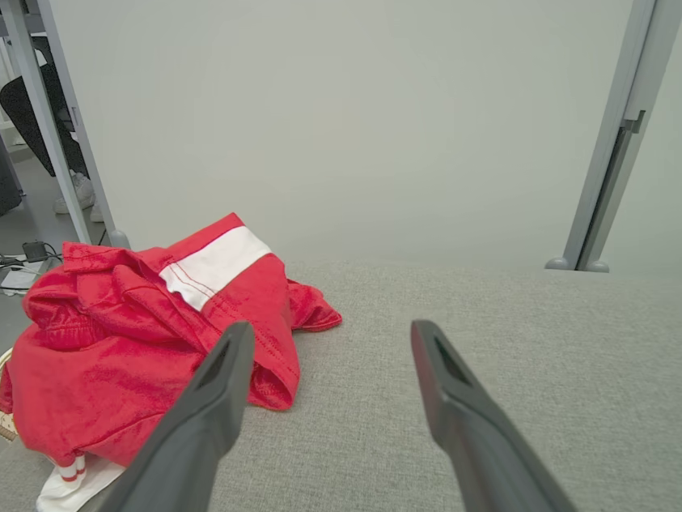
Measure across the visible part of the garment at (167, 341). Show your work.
Physical span ≈ 25.2 cm
Edges: (4, 370), (336, 312)
Span in the image = sqrt((336 - 4)^2 + (370 - 312)^2) = 337 px
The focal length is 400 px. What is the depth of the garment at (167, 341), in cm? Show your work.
Depth = focal length * physical span / span in the image = 400 * 25.2 / 337 = 29.9 cm
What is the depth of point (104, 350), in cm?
25.3
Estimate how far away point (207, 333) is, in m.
0.270
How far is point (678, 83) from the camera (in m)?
0.583
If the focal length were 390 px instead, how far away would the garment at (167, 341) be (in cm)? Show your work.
Depth = focal length * physical span / span in the image = 390 * 25.2 / 337 = 29.2 cm
